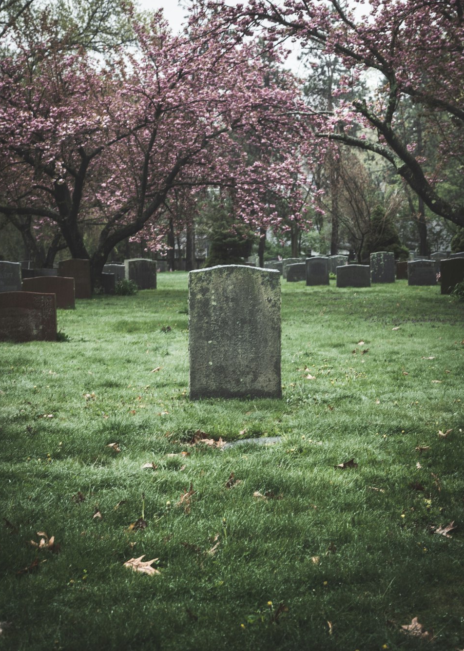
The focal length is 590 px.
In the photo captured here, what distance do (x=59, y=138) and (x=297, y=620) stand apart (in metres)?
18.7

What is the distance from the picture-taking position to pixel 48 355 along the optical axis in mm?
8527

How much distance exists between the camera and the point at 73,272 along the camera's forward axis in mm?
19448

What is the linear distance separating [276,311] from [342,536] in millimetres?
3130

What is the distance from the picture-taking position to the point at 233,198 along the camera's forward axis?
22.3 metres

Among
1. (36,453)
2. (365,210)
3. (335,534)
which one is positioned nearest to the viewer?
(335,534)

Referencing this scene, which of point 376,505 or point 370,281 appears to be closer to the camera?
point 376,505

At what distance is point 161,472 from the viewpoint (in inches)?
167

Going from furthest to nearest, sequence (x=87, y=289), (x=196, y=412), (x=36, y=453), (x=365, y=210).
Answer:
(x=365, y=210)
(x=87, y=289)
(x=196, y=412)
(x=36, y=453)

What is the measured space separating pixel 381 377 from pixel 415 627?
16.0 feet

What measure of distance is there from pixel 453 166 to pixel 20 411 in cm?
4508

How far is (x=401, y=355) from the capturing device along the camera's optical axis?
8766 millimetres

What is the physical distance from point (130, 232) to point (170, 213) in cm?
356

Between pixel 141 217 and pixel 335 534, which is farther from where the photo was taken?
pixel 141 217

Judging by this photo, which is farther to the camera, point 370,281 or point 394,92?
point 370,281

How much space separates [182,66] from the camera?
1824 cm

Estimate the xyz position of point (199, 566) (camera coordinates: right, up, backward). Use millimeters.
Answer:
(-170, -1266, -3076)

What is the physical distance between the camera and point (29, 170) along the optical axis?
2183 centimetres

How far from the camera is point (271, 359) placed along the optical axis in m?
6.29

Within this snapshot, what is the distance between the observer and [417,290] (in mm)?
20495

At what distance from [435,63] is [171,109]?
833 cm

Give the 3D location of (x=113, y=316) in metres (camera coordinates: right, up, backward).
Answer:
(-2.84, 0.20, -14.02)

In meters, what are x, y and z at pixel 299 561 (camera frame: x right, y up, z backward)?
(0.36, -1.26, -3.15)
